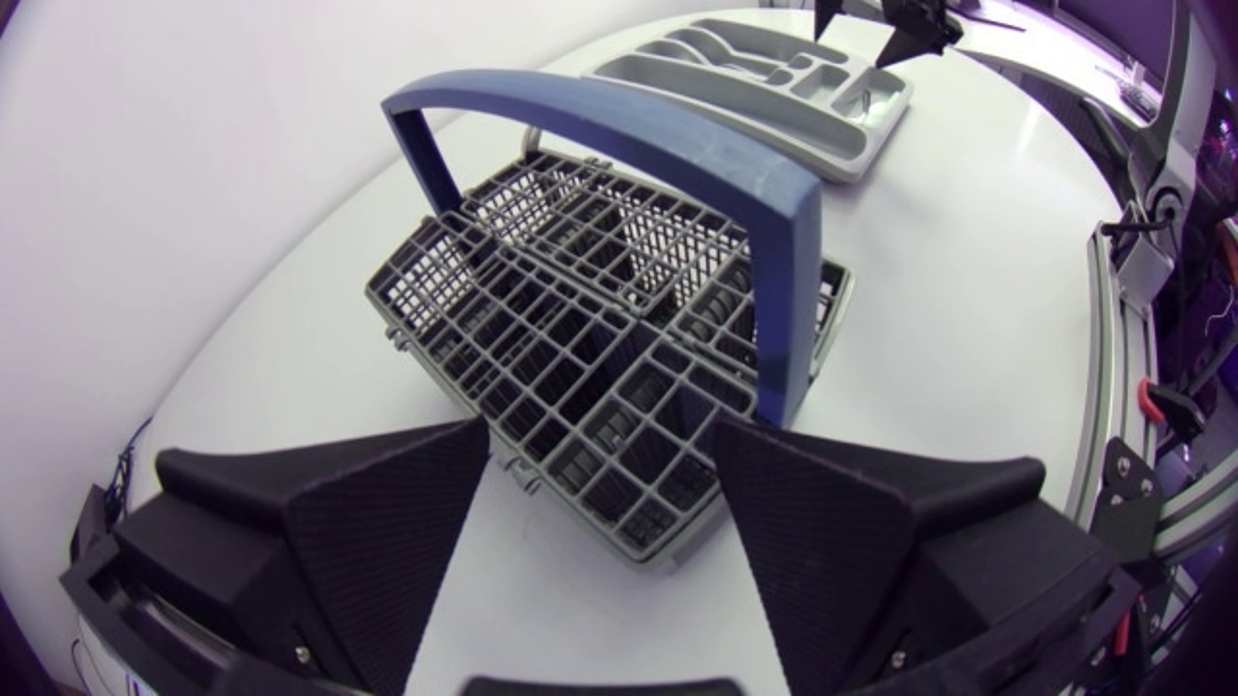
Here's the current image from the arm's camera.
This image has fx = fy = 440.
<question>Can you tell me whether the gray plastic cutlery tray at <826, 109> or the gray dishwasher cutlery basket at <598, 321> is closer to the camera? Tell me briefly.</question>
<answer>Closer: the gray dishwasher cutlery basket</answer>
